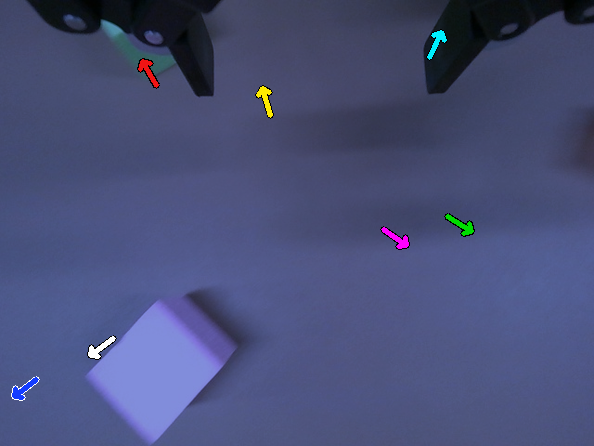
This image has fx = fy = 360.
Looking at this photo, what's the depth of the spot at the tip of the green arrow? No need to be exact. 30 cm.
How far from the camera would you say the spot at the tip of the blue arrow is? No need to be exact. 28 cm.
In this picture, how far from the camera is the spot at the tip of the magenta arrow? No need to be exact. 29 cm.
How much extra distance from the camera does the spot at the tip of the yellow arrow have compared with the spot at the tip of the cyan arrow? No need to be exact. 18 cm.
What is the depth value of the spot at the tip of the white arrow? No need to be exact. 28 cm.
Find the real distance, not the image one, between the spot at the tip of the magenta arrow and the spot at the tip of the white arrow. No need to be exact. 27 cm.
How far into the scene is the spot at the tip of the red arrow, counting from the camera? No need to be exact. 30 cm.
